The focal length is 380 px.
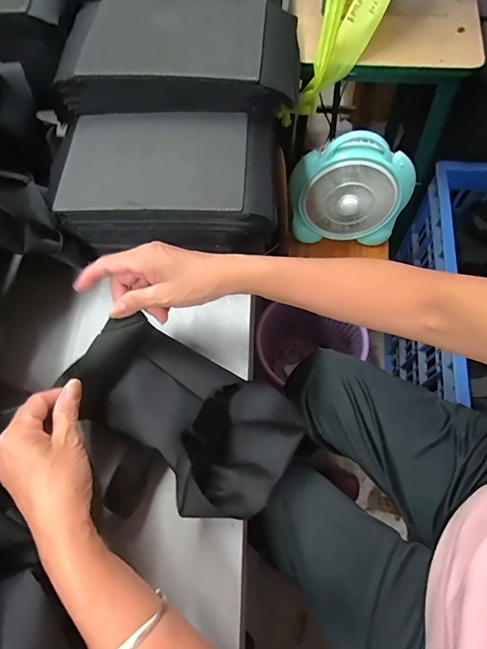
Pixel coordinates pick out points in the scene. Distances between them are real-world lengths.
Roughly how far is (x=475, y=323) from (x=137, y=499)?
37.7 centimetres

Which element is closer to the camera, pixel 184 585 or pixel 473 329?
pixel 473 329

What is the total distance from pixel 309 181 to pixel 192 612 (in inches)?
27.47

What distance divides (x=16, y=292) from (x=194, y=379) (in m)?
0.320

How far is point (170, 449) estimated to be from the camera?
38.6 cm

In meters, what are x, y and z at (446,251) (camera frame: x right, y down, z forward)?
(0.427, -0.154, 0.802)

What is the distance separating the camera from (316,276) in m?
0.382

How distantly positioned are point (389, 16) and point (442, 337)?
62.2cm

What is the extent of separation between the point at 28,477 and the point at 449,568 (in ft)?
1.313

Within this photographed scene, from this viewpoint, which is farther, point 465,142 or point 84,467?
point 465,142

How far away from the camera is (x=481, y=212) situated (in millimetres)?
935

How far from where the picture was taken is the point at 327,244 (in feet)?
2.852

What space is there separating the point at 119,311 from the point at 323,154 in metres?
0.518

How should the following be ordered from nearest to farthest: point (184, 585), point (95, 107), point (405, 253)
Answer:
point (184, 585)
point (95, 107)
point (405, 253)

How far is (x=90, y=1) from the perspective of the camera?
1.695 ft

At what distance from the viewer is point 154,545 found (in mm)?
411

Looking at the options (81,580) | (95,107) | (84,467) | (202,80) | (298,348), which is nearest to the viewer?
(81,580)

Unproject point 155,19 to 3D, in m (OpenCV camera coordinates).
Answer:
(-0.107, -0.369, 0.463)

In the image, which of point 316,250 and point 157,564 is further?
point 316,250

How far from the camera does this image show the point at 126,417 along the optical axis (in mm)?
393

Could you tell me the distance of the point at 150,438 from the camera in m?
0.385

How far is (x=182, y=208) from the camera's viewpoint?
1.416 feet

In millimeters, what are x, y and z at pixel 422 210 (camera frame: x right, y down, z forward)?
(464, -296, 990)
